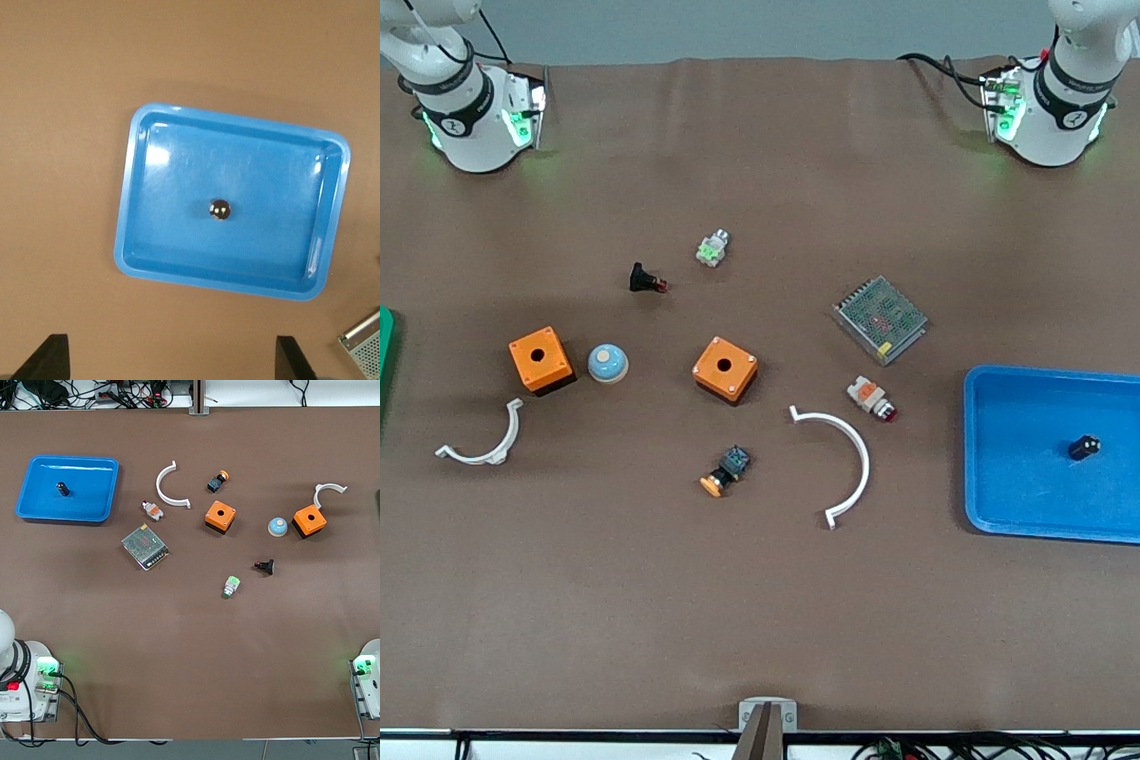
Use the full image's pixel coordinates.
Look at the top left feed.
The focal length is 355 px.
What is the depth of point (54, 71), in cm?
53.4
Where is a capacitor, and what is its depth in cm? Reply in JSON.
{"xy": [219, 209], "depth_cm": 51.5}
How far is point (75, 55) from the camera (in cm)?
53.2
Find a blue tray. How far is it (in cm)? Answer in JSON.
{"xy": [156, 182], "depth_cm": 55.6}
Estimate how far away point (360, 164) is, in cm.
56.4
